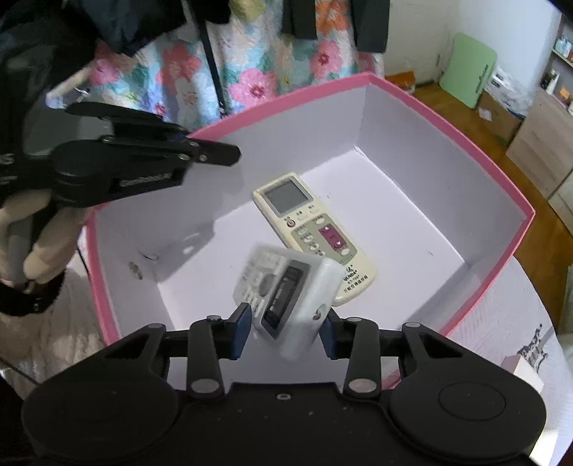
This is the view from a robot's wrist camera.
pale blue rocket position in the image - pale blue rocket not found
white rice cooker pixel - no white rice cooker visible
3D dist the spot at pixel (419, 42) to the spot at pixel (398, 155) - 193.8 cm
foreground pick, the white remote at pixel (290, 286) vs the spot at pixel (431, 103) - the white remote at pixel (290, 286)
